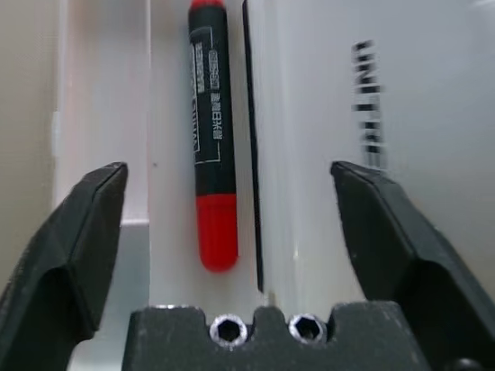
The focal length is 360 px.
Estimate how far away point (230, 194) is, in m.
0.147
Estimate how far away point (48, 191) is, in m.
0.154
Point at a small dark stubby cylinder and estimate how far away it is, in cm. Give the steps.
Location: (213, 152)
Edge pixels: (192, 133), (232, 131)
Span in the image = √((232 - 192)² + (133 - 131)²) = 40 px
Physical span ≈ 1.7 cm
Distance = focal length × physical span / span in the image = 360 × 1.7 / 40 = 15.3 cm
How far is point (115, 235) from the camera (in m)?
0.109
